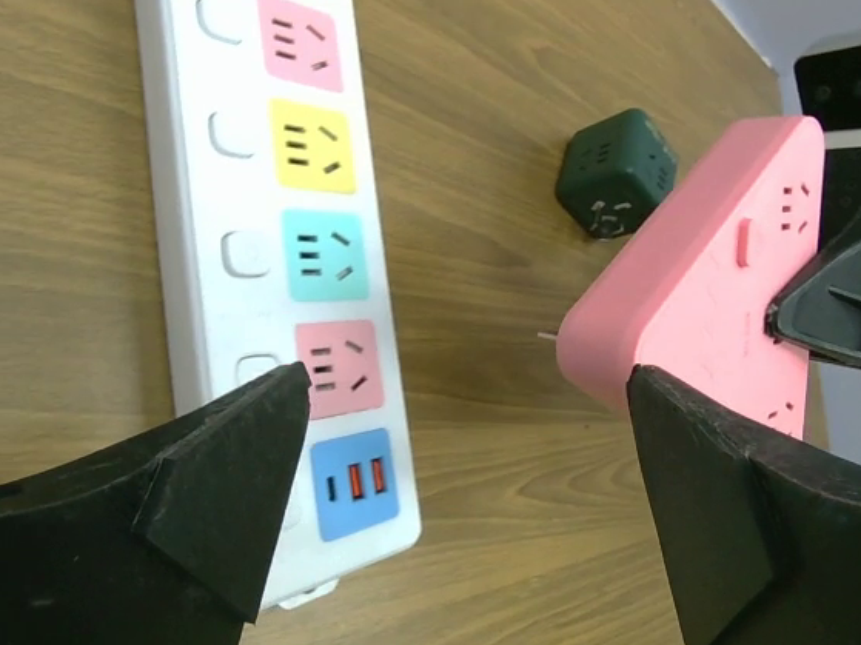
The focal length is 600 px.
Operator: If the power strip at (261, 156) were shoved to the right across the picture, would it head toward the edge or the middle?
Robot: the middle
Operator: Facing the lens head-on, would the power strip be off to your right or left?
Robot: right
